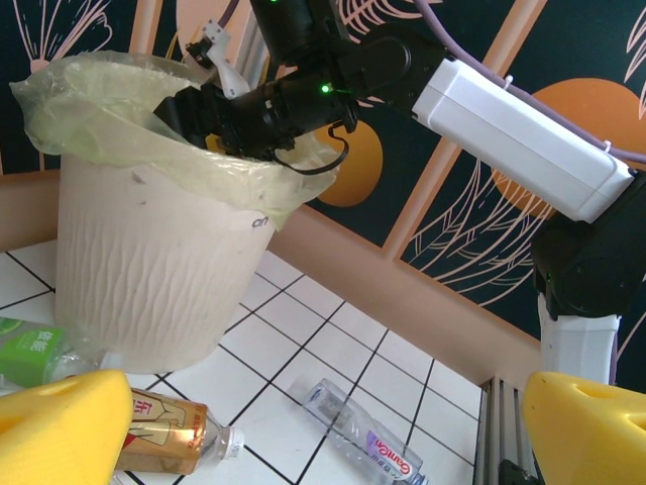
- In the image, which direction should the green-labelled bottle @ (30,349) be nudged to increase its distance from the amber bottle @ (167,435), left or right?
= left
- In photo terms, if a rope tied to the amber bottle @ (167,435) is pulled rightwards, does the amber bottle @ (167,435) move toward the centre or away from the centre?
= toward the centre
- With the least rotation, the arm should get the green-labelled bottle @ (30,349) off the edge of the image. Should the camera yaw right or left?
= right
